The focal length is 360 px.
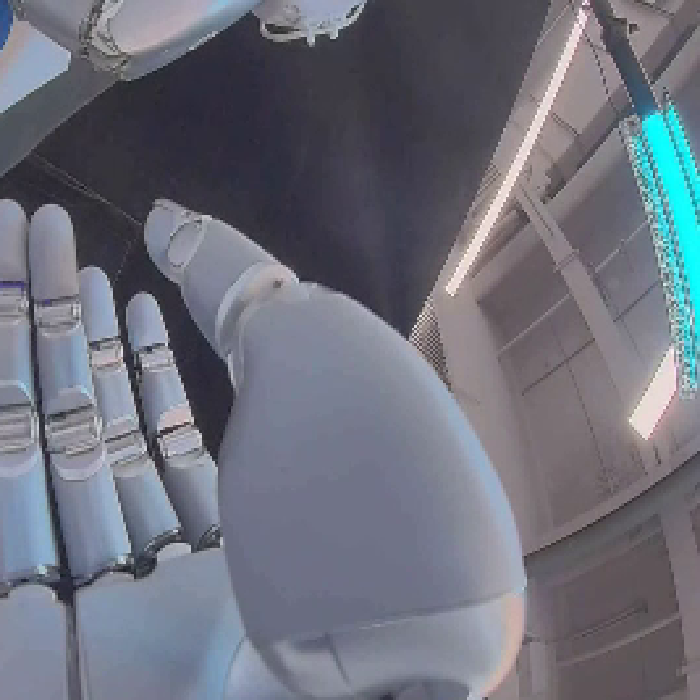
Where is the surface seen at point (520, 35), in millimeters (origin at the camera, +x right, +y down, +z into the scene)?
(546, -711, 848)

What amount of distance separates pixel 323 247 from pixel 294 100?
1.162ft

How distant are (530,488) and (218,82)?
8.311 ft

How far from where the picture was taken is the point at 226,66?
661mm

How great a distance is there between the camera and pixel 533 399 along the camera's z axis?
2.603 m

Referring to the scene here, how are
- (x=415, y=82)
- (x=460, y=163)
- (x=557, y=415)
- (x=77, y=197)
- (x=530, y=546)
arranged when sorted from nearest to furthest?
(x=77, y=197) → (x=415, y=82) → (x=460, y=163) → (x=530, y=546) → (x=557, y=415)

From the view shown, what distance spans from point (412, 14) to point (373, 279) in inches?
25.03

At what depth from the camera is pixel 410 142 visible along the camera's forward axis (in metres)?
0.927

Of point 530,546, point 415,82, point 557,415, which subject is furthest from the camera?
point 557,415

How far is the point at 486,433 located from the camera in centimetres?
201.0

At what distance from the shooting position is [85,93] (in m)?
0.295

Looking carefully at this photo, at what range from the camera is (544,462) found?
242.6 cm

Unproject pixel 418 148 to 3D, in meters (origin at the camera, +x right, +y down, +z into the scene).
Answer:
(0.208, -0.446, 0.944)

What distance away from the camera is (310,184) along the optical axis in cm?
90.4

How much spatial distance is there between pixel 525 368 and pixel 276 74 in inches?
101.76

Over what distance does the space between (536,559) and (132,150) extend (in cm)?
246.3

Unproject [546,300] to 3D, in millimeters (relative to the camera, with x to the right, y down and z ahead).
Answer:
(1569, -293, 2646)

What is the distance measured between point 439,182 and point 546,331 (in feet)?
6.779

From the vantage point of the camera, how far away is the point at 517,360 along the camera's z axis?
2.751 meters

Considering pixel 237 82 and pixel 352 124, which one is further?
pixel 352 124

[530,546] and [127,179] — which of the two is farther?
[530,546]

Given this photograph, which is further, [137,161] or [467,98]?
[467,98]

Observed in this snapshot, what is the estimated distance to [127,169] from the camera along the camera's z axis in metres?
0.708
